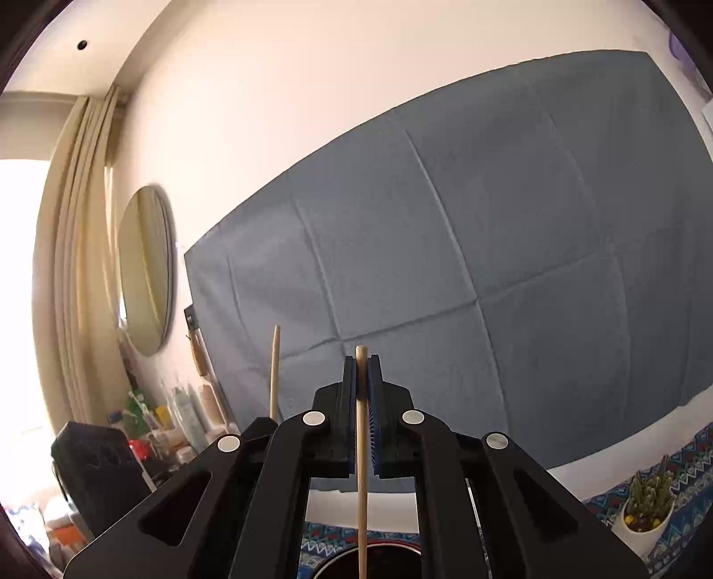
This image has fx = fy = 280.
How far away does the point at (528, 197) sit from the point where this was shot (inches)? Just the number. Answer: 11.0
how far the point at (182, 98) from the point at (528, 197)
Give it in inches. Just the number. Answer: 39.5
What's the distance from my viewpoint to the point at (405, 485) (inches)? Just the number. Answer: 15.5
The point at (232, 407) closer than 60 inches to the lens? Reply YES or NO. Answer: YES
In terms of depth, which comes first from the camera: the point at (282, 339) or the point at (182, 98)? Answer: point at (282, 339)
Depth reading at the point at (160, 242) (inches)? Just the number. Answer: 24.6
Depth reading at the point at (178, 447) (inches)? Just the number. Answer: 23.6
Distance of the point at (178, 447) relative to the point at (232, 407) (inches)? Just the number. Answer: 11.9
